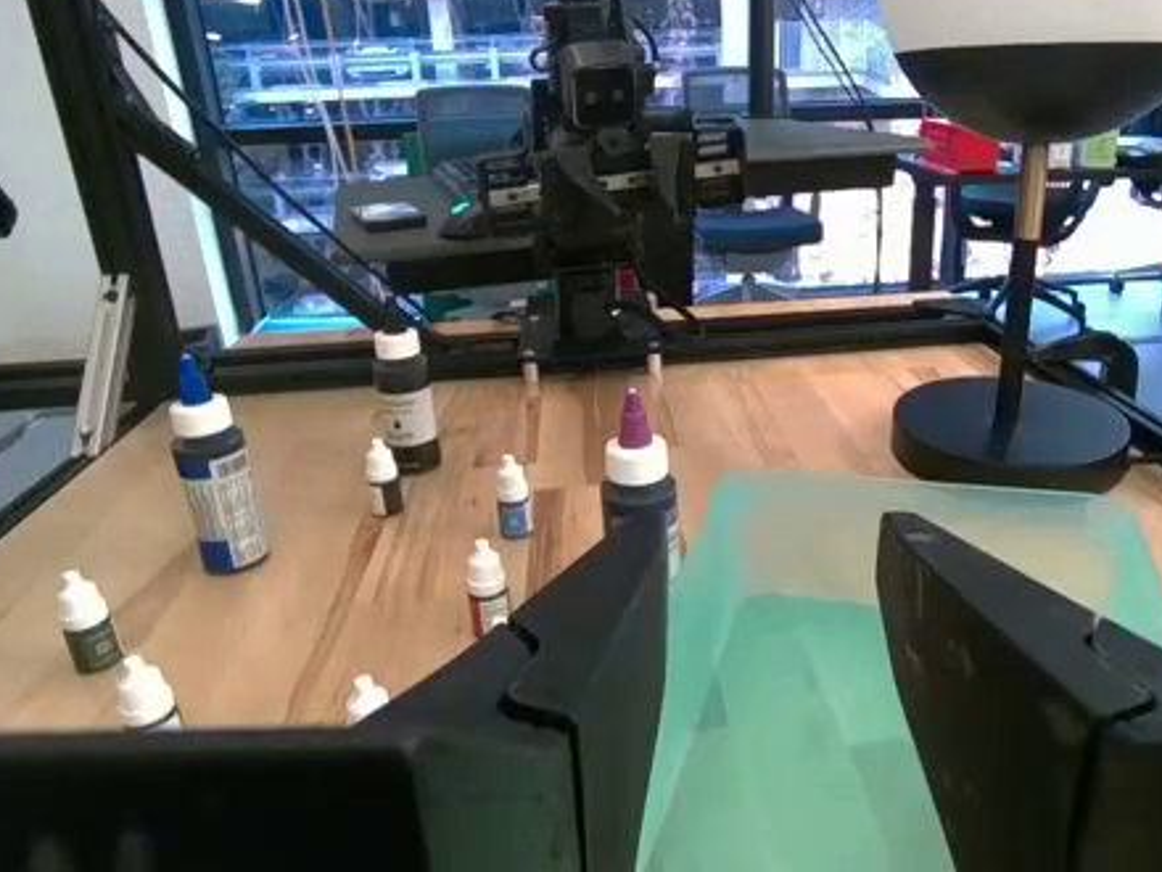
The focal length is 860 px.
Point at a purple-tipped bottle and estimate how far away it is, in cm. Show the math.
Position in the image: (637, 490)
Opposite edges: (602, 489), (671, 480)
Span in pixels = sqrt((671 - 602)^2 + (489 - 480)^2) = 70 px
Physical span ≈ 3.0 cm
Depth = focal length * physical span / span in pixels = 860 * 3.0 / 70 = 36.9 cm
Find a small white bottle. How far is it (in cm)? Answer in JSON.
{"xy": [154, 701], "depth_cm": 32.7}
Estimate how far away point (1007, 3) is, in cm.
43.0
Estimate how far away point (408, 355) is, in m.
0.553
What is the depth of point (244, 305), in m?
3.321
